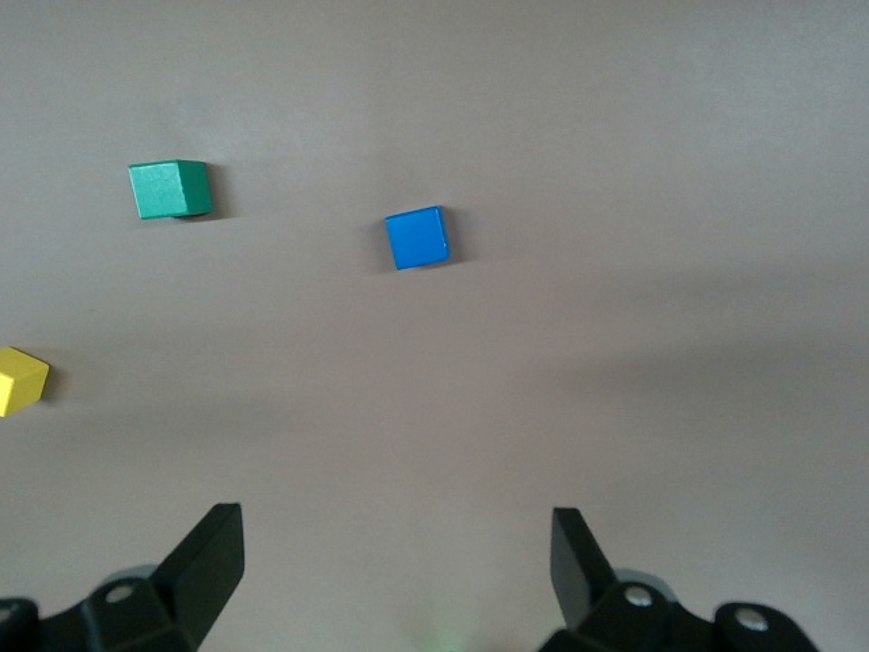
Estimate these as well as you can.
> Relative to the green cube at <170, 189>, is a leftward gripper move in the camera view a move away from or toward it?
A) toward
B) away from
A
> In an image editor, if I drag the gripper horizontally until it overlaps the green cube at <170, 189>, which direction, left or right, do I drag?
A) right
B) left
B
